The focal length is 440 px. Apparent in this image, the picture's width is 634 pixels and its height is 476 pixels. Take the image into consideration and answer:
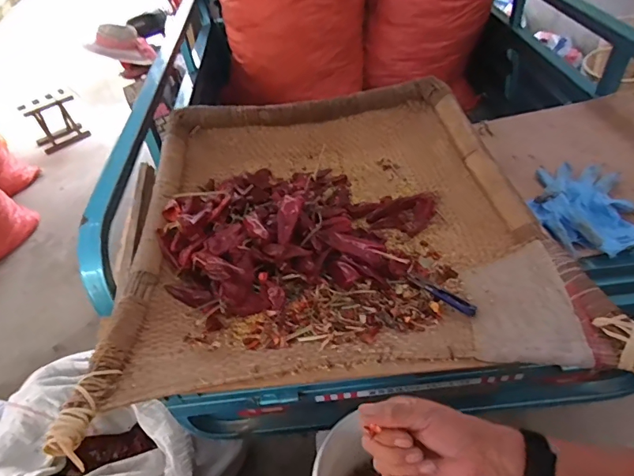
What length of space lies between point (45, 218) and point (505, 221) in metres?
2.449

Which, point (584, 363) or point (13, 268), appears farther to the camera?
point (13, 268)

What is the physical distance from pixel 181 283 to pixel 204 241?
2.97 inches

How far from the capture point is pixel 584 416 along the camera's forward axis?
1427mm

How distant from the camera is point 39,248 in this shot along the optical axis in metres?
2.211

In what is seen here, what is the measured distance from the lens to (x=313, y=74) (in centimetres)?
158.5

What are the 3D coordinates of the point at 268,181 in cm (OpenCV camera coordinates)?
(-9.5, -10.7, 85.5)

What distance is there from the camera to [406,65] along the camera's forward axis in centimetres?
169.3

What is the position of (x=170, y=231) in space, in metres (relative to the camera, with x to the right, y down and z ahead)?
(-0.239, -0.010, 0.708)

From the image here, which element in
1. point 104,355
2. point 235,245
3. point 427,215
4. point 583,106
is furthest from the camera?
point 583,106

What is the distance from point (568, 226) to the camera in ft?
2.427

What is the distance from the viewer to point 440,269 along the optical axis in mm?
691

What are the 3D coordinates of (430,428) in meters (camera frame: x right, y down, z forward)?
(0.100, 0.168, 0.385)

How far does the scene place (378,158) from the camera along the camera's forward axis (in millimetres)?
945

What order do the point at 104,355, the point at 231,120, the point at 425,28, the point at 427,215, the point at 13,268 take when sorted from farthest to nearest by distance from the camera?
the point at 13,268 → the point at 425,28 → the point at 231,120 → the point at 427,215 → the point at 104,355

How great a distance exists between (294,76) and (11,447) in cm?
141.8

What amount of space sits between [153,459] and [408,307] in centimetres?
93.9

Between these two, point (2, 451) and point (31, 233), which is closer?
point (2, 451)

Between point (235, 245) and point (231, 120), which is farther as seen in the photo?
point (231, 120)

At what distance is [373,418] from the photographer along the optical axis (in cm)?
38.5

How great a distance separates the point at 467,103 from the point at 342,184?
1237 mm

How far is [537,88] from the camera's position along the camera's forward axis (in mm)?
1448

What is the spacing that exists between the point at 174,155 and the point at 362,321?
0.471m
